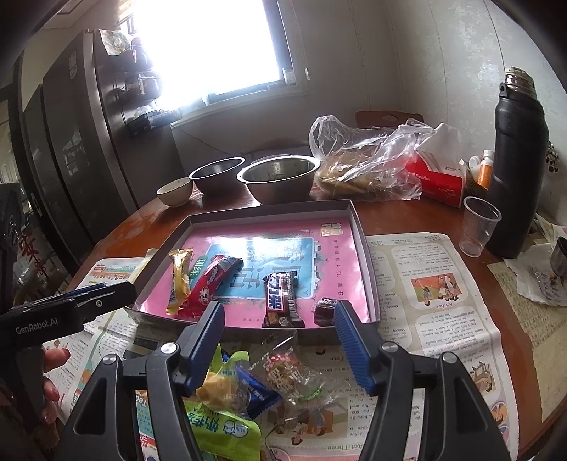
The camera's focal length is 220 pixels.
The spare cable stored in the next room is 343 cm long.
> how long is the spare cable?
The spare cable is 343 cm long.
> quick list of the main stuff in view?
Tray, snack packets, bowls, flask, plastic cup, newspaper, fridge, window
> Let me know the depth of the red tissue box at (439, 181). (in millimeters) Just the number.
335
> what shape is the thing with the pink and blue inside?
It's rectangular.
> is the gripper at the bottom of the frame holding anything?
No, its jaws are open and it doesn't appear to be holding anything.
